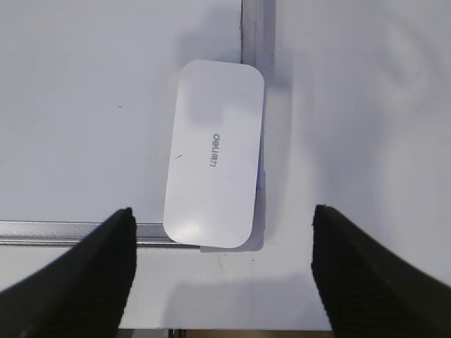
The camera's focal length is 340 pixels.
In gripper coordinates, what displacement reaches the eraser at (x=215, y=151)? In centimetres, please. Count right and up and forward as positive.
[-0.4, -2.3, 11.9]
